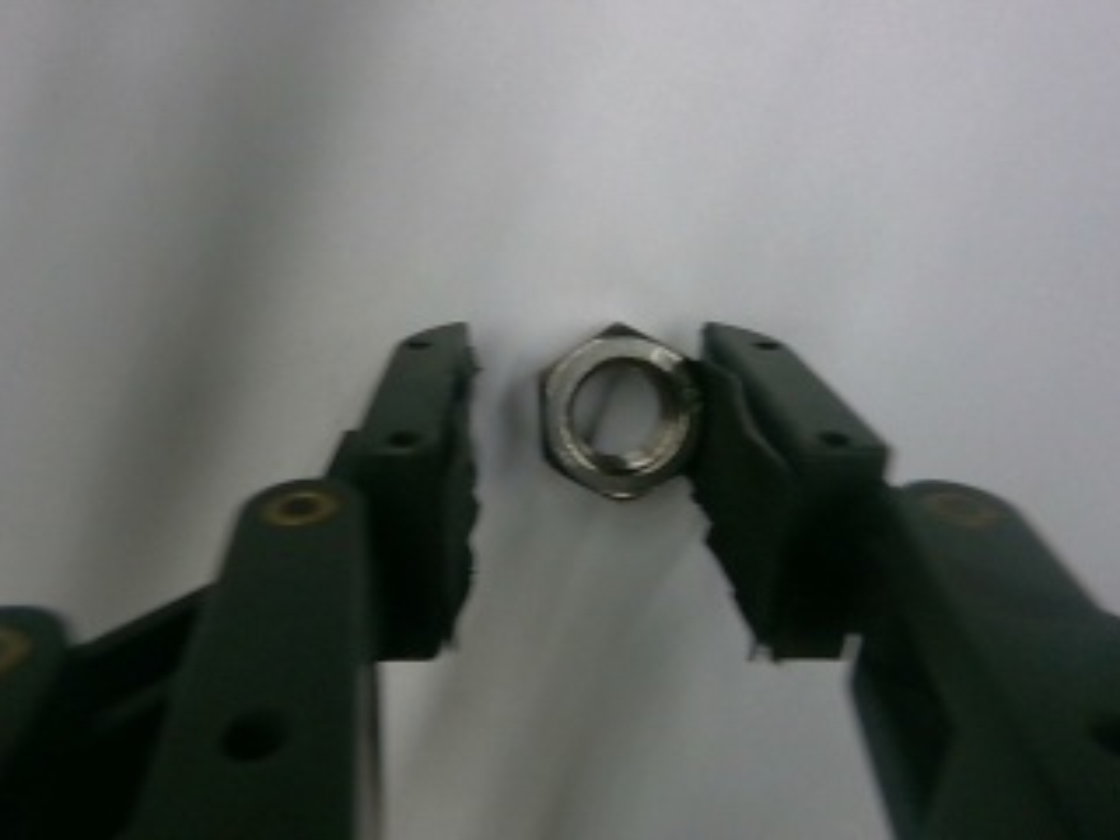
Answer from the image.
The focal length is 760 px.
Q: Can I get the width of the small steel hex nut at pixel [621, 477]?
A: The small steel hex nut at pixel [621, 477]: about 2.1 cm.
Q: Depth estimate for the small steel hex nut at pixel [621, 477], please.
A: Estimated at 9.5 cm.
